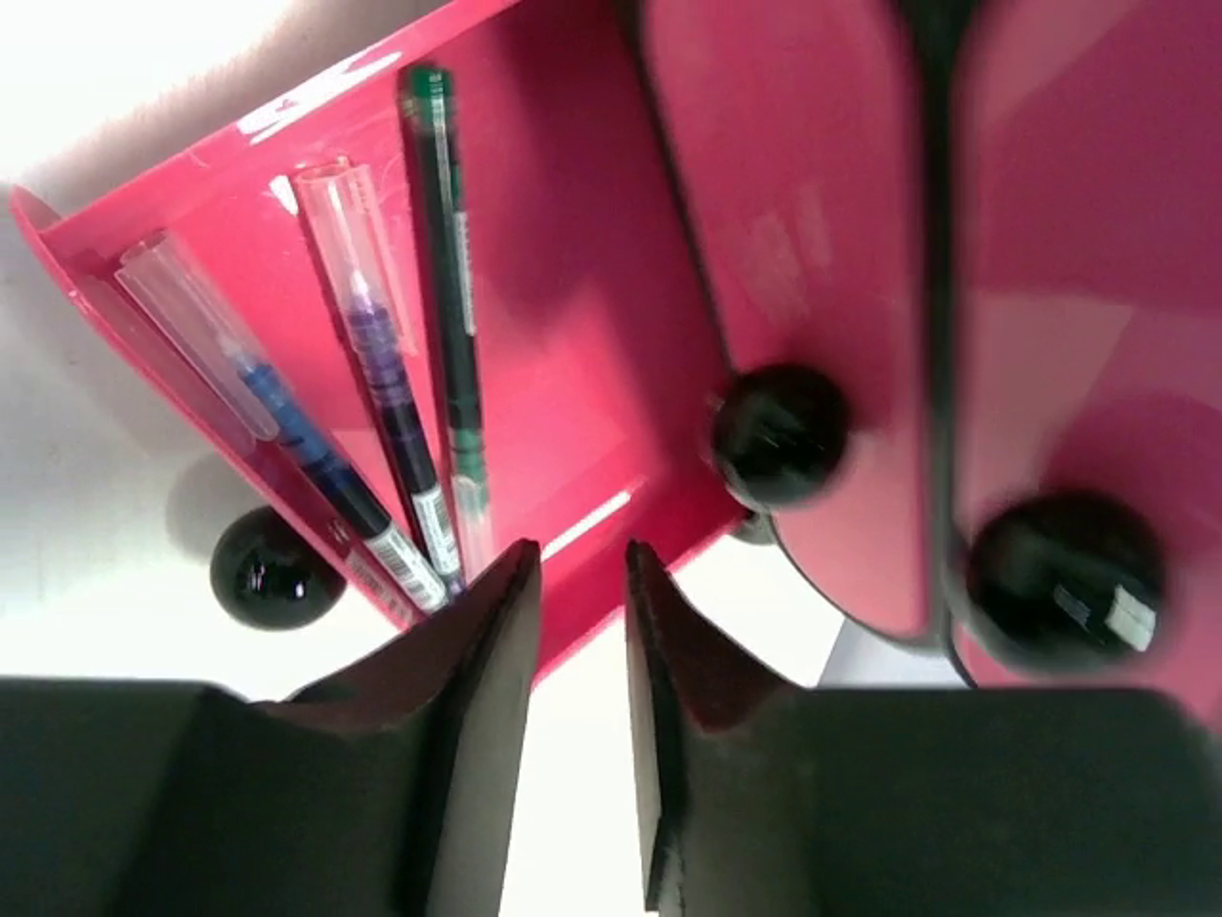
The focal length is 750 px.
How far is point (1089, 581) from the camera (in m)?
0.107
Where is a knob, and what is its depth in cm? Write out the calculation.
Position in the image: (783, 415)
Edge pixels: (780, 365), (780, 507)
Size in the image = 507 - 365 = 142 px
Real size: about 2.9 cm
Distance from the camera = focal length * real size / size in the image = 750 * 2.9 / 142 = 15.3 cm
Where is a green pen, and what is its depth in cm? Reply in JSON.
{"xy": [426, 90], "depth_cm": 15.6}
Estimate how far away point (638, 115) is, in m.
0.190
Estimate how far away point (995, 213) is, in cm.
9.5
